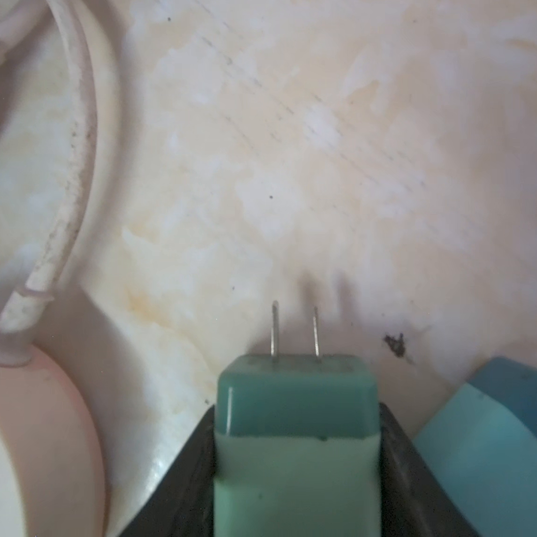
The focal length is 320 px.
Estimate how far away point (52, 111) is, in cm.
11.9
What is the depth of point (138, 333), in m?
0.106
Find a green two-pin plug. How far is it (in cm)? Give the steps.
Position in the image: (296, 392)
Endpoints: (215, 420), (379, 420)
Size in the image = 379 − 215 = 164 px
Physical size ≈ 3.9 cm
Depth = focal length × physical size ÷ size in the image = 320 × 3.9 ÷ 164 = 7.6 cm
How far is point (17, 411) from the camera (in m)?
0.082
